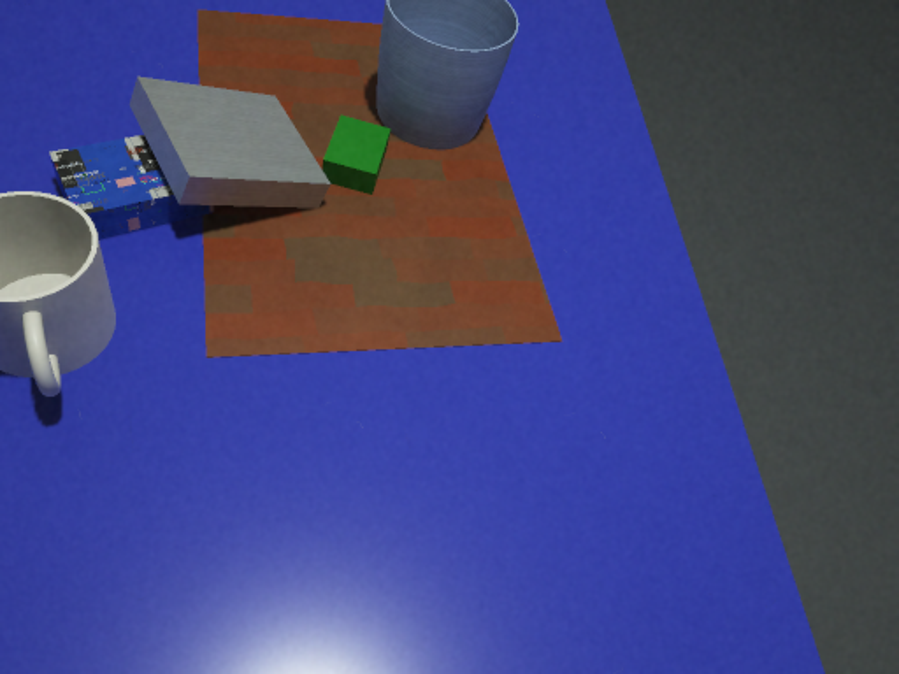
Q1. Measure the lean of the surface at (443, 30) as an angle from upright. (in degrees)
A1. 4

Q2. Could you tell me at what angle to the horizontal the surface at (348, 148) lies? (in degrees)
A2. 0

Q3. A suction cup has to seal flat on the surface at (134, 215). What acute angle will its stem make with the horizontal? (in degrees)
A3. 0

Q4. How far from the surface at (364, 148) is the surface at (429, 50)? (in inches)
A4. 3.7

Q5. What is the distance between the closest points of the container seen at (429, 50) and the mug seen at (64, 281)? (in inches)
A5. 11.0

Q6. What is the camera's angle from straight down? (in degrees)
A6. 37

